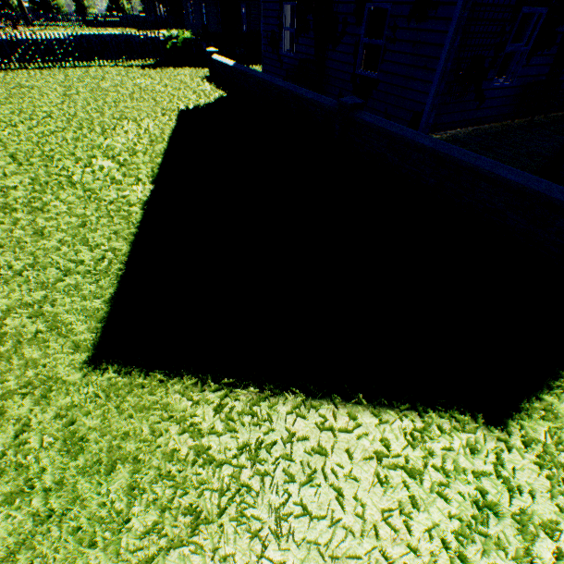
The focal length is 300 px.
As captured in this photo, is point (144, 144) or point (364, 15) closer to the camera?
point (144, 144)

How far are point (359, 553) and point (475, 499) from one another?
0.89 metres

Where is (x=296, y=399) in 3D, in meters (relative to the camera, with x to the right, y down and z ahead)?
(0.12, 1.00, 2.49)

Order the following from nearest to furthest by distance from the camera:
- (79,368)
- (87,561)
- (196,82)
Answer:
(87,561) → (79,368) → (196,82)

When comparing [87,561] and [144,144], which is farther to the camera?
[144,144]

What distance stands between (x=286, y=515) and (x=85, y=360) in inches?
84.8

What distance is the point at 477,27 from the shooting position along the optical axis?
6.71m

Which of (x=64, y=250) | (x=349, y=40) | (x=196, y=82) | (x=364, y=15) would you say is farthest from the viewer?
(x=196, y=82)

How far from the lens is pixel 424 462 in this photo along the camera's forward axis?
7.16 ft

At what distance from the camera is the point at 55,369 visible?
265 cm

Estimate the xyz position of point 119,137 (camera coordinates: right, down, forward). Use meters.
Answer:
(-4.06, -3.62, 7.52)

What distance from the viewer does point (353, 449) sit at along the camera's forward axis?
225cm

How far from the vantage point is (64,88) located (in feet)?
36.9

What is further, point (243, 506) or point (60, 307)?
point (60, 307)

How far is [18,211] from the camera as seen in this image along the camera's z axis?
15.3ft

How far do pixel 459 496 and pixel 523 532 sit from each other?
380 mm

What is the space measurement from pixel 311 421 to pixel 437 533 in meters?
1.05

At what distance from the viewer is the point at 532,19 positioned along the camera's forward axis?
761 cm

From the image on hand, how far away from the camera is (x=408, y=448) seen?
7.42ft

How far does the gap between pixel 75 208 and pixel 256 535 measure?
5051 millimetres

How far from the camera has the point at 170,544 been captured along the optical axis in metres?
1.81

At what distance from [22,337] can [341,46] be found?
37.1 ft

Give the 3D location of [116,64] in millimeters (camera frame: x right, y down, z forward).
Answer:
(-8647, -11408, 15795)
